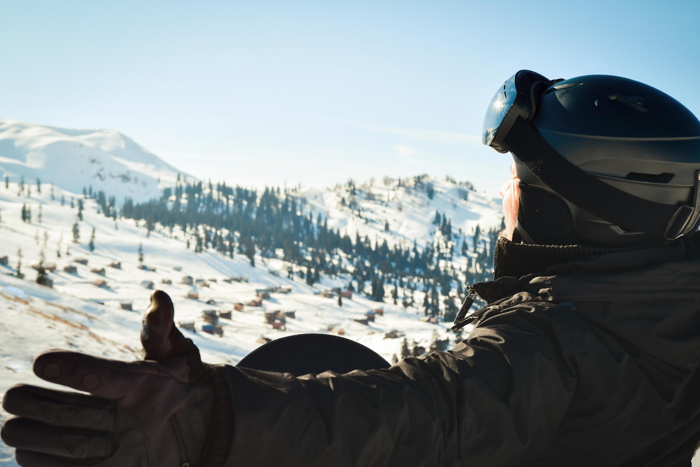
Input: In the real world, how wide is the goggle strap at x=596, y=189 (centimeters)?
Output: 4.3
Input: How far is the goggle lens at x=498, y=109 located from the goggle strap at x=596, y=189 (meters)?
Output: 0.178
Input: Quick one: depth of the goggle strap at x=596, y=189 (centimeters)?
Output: 79.1
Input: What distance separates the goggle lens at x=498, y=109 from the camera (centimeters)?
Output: 87.0
